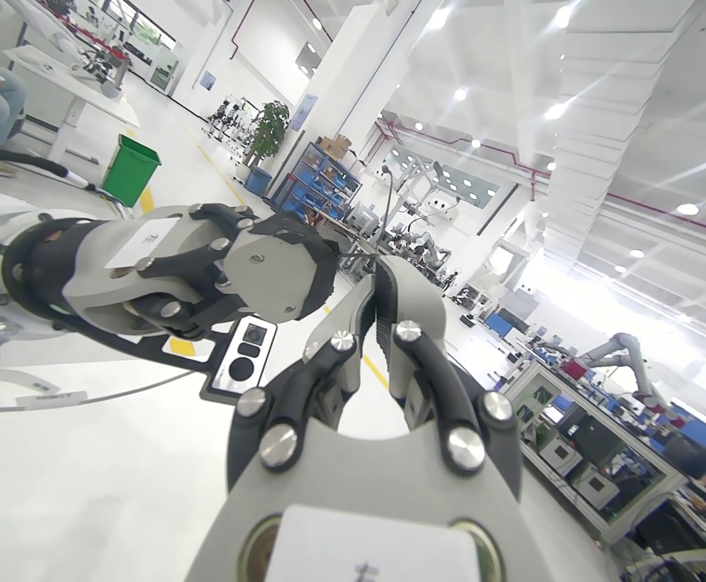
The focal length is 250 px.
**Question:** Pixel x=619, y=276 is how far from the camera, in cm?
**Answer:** 575.8

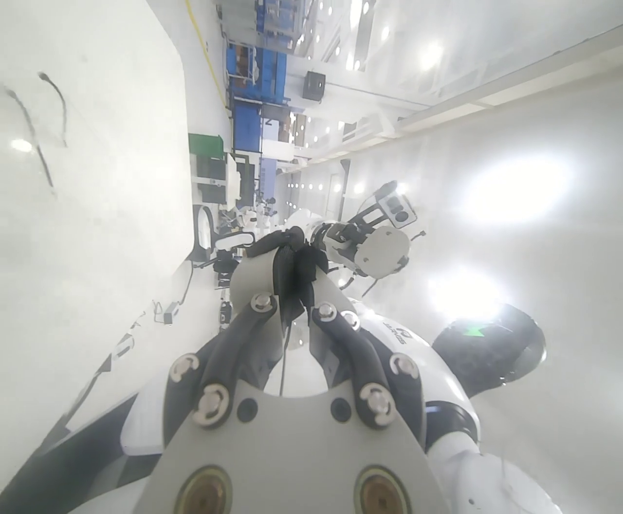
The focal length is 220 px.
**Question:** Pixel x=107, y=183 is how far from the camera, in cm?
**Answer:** 33.9

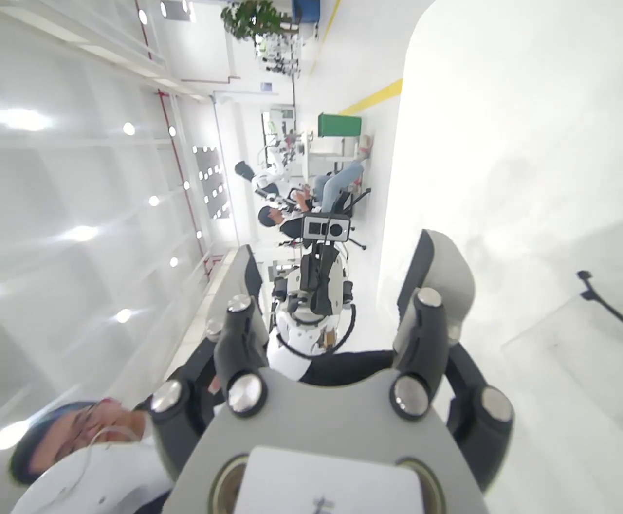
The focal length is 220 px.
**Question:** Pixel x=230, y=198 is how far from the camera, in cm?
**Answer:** 654.5

